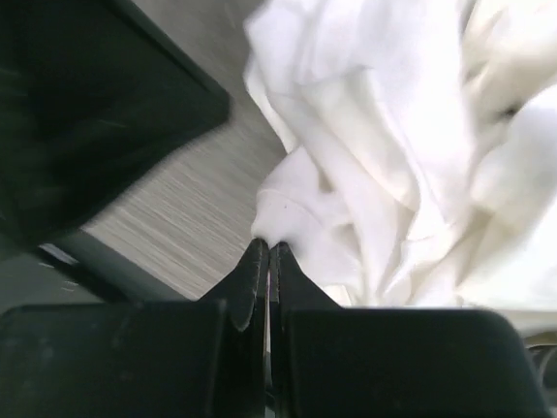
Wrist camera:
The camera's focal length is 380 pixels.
[request] Say the depth of pixel x=400, y=204. Roughly is fine.
[reply] Approx. 7 in
[request] Is the distance from the camera to pixel x=187, y=8 smaller than the distance from the camera to pixel x=418, y=296? Yes or no?
[reply] No
[request] What depth does the camera see pixel x=466, y=71 at? Roughly is fine.
[reply] Approx. 8 in
[request] I need the actual distance from pixel x=225, y=104 to pixel x=187, y=8, not the on-screen one. Roughly is fine.
[reply] Approx. 5 in
[request] Report the depth value at pixel x=225, y=104. Roughly is fine.
[reply] Approx. 5 in
[request] What's farther from the viewpoint: pixel x=127, y=76 or pixel x=28, y=269?
[reply] Pixel x=28, y=269
